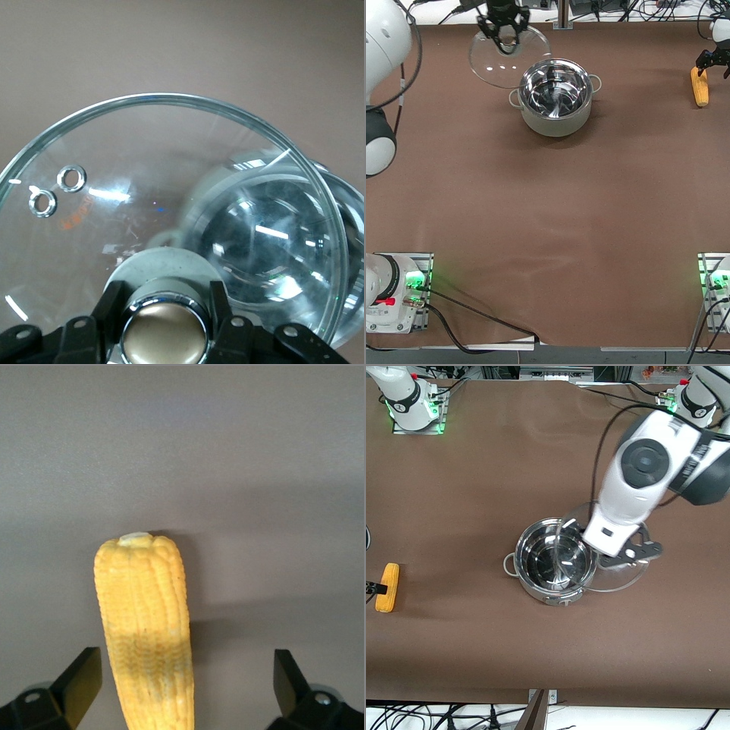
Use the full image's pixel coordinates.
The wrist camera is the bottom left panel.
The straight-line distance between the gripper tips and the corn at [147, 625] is 0.03m.
